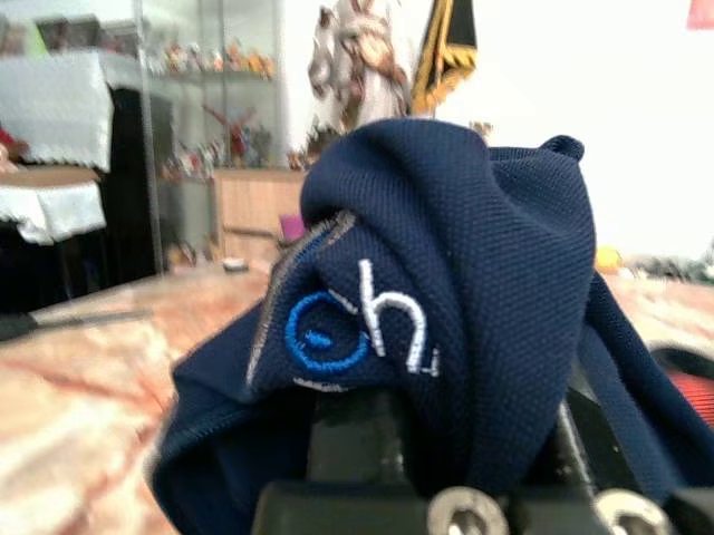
Question: I'd like to know the distance between the spot at pixel (383, 159) and the spot at pixel (626, 468). [centimetres] Format: JSON
Answer: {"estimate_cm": 5.7}

Question: Report the point-to-point distance between the spot at pixel (584, 276) and the spot at pixel (479, 436). [centimetres] Format: JSON
Answer: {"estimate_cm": 2.6}

Question: Give me the range from the camera to the spot at pixel (383, 159). [centimetres] Format: JSON
Answer: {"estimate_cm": 7.0}

Question: In three-dimensional space, how far apart are the spot at pixel (573, 260) and the spot at pixel (542, 183), in centimetres? Format: JSON
Answer: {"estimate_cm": 1.6}

Question: From this vantage point, how far off is the spot at pixel (542, 183), in centimetres? Format: JSON
Answer: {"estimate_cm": 7.1}

Question: Does the gap between the lens and the spot at pixel (626, 468) exceed 10 cm? Format: JSON
Answer: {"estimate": false}

Question: So how far away from us is the spot at pixel (223, 506) in this picture, in centimetres? Format: JSON
Answer: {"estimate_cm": 8.9}

